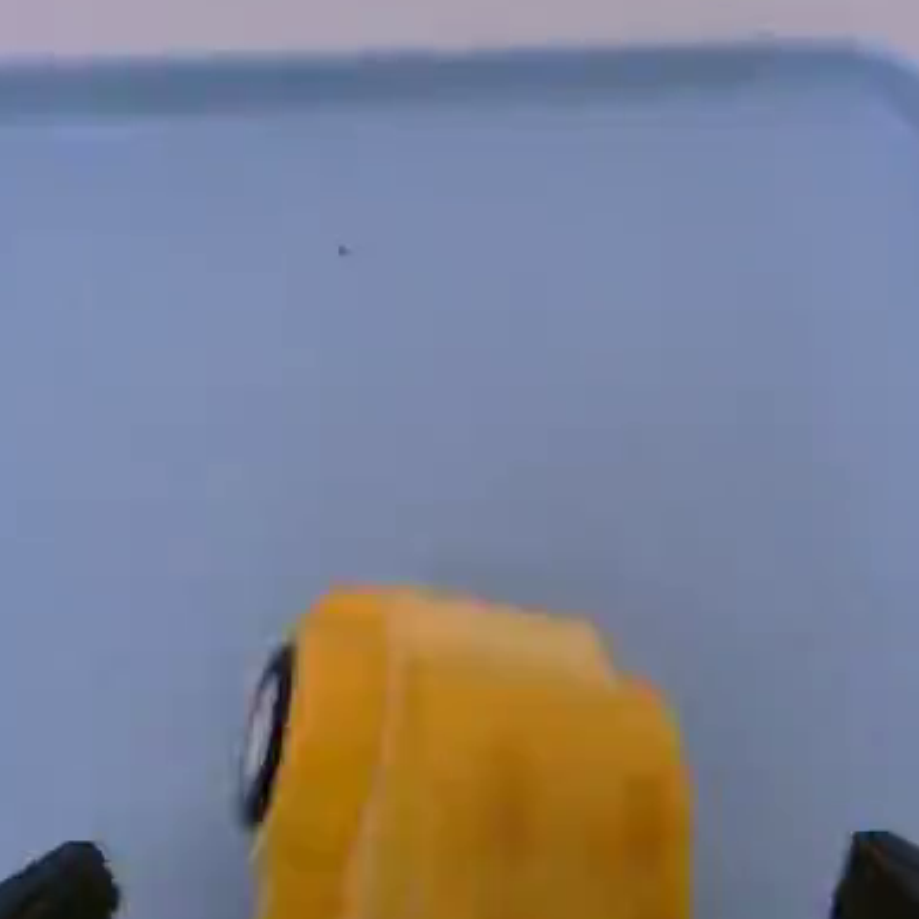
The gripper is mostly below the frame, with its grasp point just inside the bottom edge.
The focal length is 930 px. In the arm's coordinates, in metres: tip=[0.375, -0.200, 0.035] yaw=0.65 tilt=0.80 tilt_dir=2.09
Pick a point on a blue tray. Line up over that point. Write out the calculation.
Blue tray: pixel (541, 323)
Going straight down, the gripper lands at: (428, 884)
Offset right in the image ≈ 0.024 m
Offset up in the image ≈ 0.115 m
Image right, in the arm's axes = (cos(yaw), sin(yaw)) = (cos(0.65), sin(0.65)) = (0.796, 0.605)
Image up, in the arm's axes = (-sin(yaw), cos(yaw)) = (-0.605, 0.796)
Move = offset right × image right + offset up × image up = 0.024 × (0.796, 0.605) + 0.115 × (-0.605, 0.796) = (-0.050, 0.106) m
Target = tip + move = (0.375, -0.200) + (-0.050, 0.106) = (0.325, -0.094) m
Distance to move = √((-0.050)² + 0.106²) = 0.117 m
Lined up before moving (within 0.02 m)? 0.117 ≥ 0.02, so no
